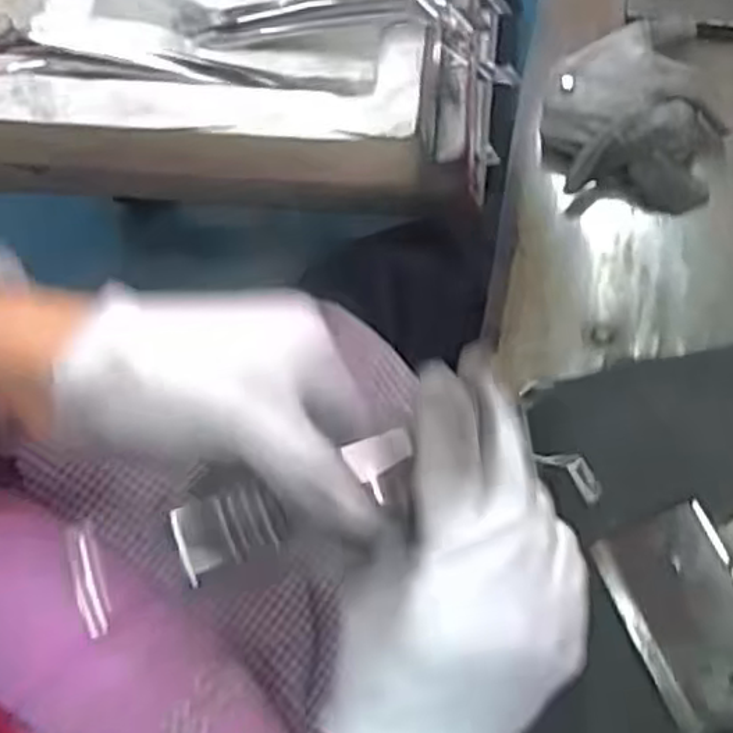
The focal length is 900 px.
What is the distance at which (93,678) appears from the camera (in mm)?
438

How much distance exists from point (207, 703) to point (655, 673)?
0.667 feet

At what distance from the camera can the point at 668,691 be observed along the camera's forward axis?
40.6 cm

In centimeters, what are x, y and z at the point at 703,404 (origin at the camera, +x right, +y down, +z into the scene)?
(16.2, 1.8, 42.4)

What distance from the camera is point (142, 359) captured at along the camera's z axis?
302 millimetres

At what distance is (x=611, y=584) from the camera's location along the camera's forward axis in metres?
0.41

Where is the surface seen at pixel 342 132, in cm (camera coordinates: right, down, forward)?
(-1.1, -11.7, 44.2)

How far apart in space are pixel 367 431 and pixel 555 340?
0.16m

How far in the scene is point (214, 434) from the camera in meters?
0.30

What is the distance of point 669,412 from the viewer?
0.43m

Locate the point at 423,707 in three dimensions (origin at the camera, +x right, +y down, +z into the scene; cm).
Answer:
(2.1, 10.4, 31.2)

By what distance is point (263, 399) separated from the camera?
0.977 ft

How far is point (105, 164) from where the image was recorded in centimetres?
54.3

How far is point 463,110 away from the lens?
1.845 feet
